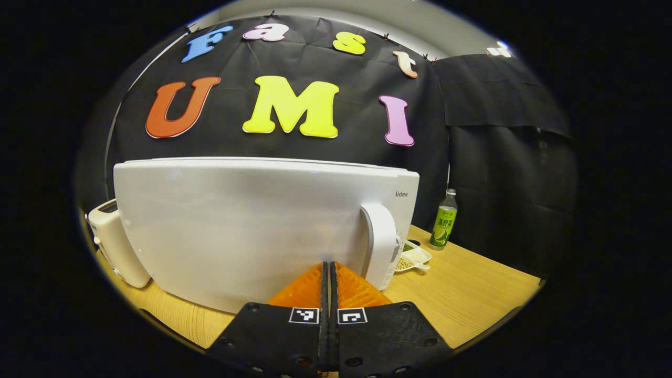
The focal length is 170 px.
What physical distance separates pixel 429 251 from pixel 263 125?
2.417 ft

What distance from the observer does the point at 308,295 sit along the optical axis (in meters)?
0.089

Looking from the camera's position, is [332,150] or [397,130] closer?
[332,150]

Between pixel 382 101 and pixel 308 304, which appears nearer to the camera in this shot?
pixel 308 304

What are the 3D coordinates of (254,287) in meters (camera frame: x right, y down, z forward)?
(-0.089, 0.122, 0.144)

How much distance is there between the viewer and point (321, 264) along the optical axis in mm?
143

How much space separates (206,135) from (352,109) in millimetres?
595

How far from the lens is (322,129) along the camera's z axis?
612mm

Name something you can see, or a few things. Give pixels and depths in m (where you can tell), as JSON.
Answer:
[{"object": "tray", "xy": [415, 255], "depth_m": 0.385}, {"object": "white upright handle", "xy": [380, 242], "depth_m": 0.132}, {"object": "green drink bottle", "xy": [444, 227], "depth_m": 0.414}, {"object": "white toaster", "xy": [112, 242]}]

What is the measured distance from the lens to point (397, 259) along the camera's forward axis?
21.8cm

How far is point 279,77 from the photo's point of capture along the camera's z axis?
507 millimetres

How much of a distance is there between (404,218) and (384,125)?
64.0 cm

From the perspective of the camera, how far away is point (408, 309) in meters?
0.060

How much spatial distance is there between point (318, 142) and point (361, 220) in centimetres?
52.6

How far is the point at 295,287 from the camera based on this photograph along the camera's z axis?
97 mm

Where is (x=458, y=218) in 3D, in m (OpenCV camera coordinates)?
(0.774, 0.186, 0.826)

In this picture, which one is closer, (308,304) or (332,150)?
(308,304)

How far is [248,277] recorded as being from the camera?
139 mm
